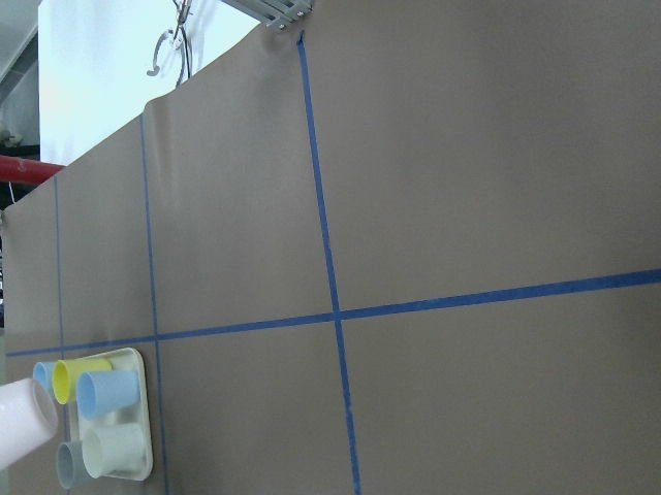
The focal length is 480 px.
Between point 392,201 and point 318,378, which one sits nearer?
point 392,201

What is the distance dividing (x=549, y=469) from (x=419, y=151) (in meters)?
0.31

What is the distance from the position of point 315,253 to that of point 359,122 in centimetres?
16.2

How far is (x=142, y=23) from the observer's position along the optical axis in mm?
1084

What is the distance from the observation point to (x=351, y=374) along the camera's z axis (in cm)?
53.7

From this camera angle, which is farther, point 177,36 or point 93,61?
point 93,61

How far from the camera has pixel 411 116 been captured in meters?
0.50

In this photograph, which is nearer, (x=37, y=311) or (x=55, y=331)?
(x=55, y=331)

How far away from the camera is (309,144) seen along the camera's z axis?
591 millimetres

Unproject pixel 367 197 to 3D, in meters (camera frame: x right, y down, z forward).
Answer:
(0.039, -0.054, 0.532)

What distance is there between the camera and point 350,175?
548 mm

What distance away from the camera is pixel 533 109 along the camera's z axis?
0.42 m

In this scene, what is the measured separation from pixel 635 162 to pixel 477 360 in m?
0.21

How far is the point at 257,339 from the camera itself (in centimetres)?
64.2

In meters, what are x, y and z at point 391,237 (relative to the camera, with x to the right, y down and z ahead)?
(0.064, -0.009, 0.508)

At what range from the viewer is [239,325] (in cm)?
66.9

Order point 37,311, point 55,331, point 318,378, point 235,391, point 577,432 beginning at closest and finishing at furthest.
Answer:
point 577,432 → point 318,378 → point 235,391 → point 55,331 → point 37,311

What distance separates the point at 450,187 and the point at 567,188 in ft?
0.35

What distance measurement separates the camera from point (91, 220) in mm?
995

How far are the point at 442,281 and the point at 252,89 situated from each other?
0.39m

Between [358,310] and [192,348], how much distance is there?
0.33 meters

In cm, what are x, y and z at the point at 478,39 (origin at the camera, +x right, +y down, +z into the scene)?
(13.9, -19.6, 45.2)

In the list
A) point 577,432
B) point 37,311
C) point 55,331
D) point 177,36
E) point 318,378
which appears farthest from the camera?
point 37,311
